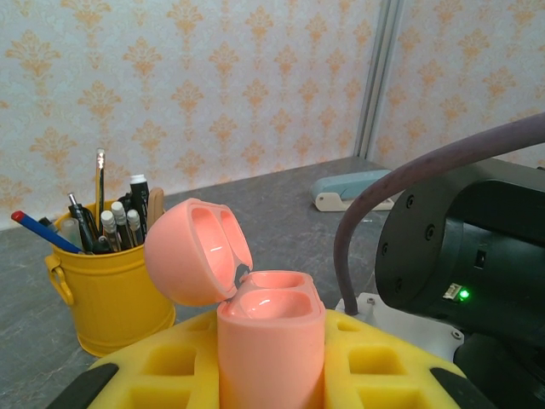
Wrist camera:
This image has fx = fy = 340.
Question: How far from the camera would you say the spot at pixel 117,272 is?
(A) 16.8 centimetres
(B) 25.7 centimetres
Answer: B

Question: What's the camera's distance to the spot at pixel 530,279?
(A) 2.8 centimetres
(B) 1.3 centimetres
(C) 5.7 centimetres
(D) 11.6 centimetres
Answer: D

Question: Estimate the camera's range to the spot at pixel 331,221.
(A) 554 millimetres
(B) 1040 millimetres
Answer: A

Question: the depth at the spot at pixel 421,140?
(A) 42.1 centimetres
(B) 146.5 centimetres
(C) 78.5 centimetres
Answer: C

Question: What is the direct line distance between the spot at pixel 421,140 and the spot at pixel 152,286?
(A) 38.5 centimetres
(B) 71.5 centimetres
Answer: B

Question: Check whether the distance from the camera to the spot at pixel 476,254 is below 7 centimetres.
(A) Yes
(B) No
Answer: B

